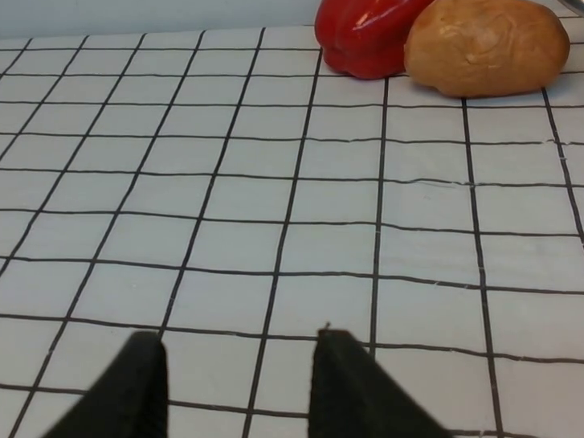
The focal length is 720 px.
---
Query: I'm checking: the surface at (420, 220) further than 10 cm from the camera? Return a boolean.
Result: true
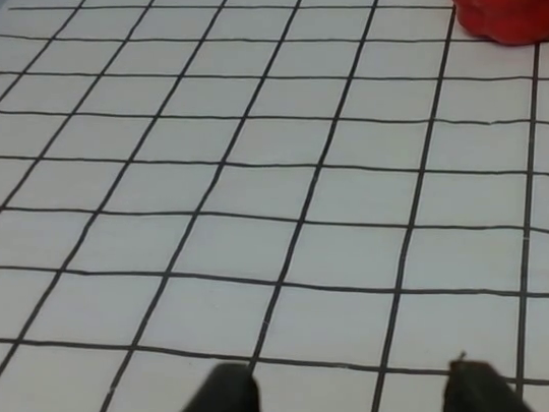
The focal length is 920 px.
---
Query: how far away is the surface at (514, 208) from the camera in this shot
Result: approx. 36.0 cm
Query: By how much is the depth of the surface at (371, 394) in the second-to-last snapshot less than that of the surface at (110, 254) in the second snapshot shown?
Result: 28.1 cm
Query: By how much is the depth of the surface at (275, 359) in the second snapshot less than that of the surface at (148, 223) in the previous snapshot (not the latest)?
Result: 5.1 cm
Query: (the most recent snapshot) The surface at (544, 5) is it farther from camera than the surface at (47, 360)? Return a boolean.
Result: true
